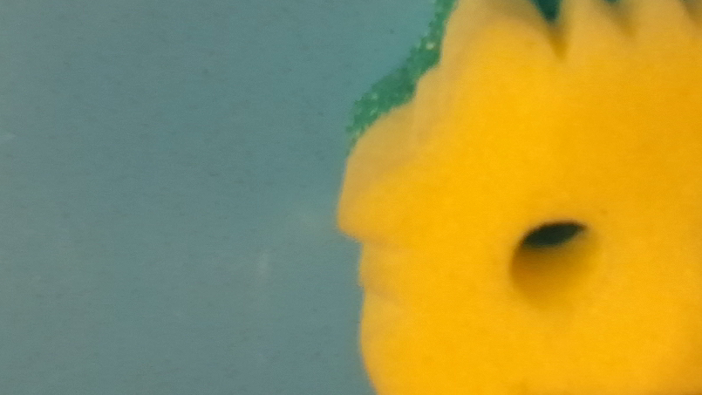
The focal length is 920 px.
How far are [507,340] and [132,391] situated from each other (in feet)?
0.34

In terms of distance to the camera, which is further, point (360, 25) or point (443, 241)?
point (360, 25)

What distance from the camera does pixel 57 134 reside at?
18.4 centimetres

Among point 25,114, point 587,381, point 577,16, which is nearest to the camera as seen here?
point 577,16

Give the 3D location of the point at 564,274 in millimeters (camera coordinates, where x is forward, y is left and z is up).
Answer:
(153, -36, -13)

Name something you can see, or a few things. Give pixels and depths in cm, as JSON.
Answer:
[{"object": "blue plate", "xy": [76, 193], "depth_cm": 19.1}]

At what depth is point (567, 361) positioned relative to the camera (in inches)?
6.03

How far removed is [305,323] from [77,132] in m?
0.06

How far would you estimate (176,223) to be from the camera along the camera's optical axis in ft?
0.63

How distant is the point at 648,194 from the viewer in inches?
5.49

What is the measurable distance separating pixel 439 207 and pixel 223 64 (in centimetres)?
5.4

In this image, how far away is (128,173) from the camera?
0.19 meters

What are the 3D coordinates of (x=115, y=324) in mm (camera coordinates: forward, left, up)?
(208, 49, -27)

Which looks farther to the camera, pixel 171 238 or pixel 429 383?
pixel 171 238

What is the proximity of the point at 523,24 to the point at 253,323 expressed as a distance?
103 millimetres

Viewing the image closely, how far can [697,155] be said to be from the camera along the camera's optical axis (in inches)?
5.37

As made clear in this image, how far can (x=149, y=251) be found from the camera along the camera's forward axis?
0.647 ft

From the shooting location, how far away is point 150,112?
0.589 feet
